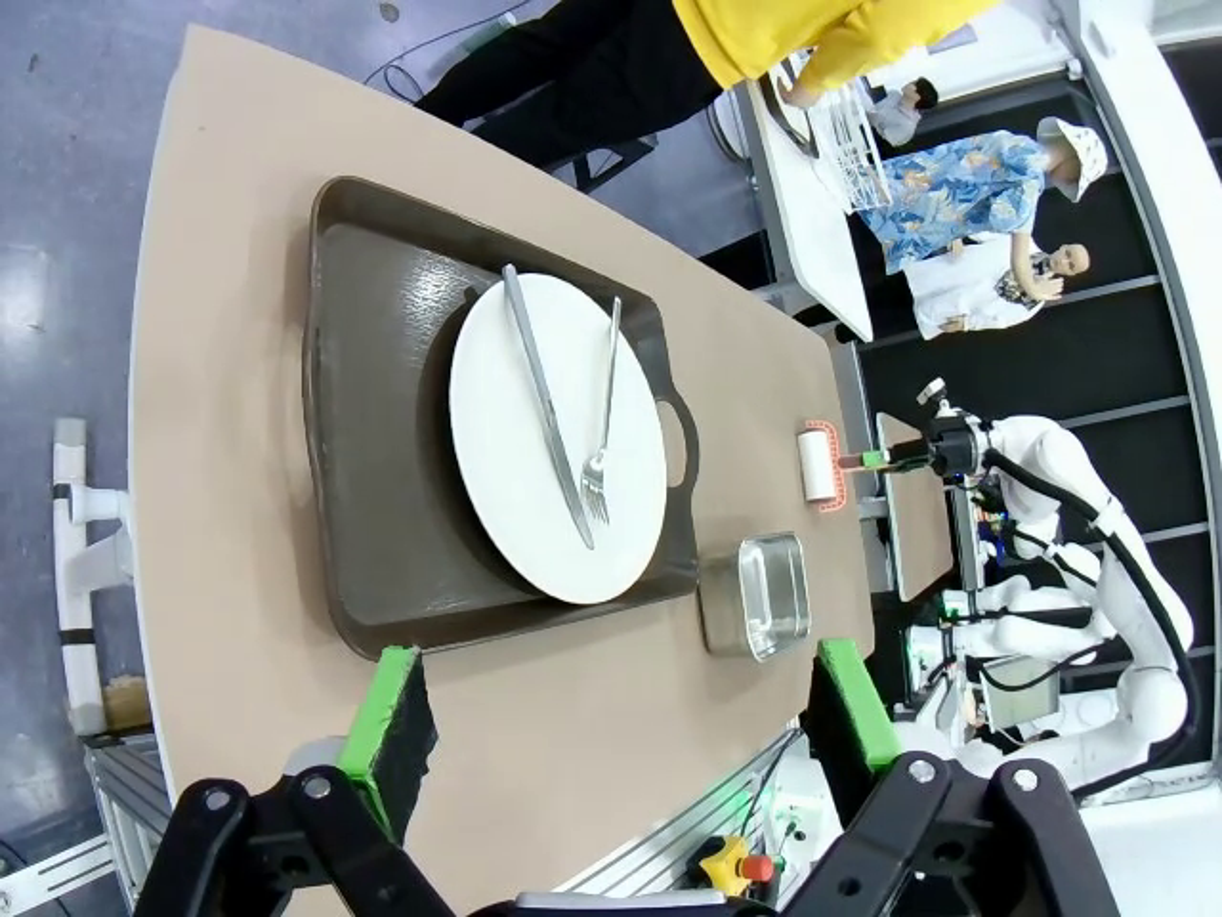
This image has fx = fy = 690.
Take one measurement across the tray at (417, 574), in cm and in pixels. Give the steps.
Real size ≈ 28.0 cm
Edges: (475, 224), (526, 630)
Apparent size = √((526 − 475)² + (630 − 224)²) = 409 px
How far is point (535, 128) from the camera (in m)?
1.200
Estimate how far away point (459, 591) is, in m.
0.434
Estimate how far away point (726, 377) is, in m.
0.834
